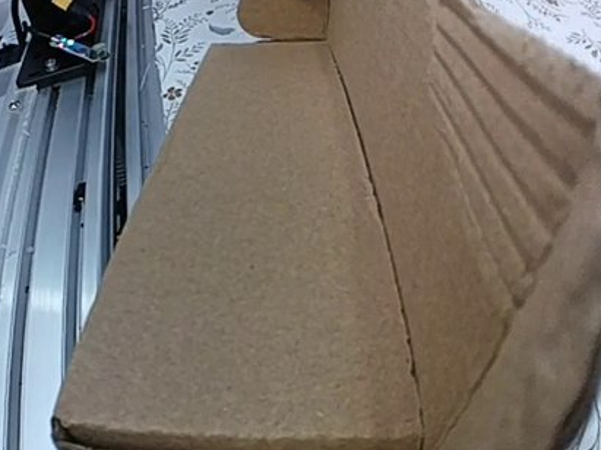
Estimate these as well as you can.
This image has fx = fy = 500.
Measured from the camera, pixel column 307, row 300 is 74 mm away.
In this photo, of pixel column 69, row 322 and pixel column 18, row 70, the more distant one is pixel column 18, row 70.
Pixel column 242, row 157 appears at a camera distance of 110 mm.
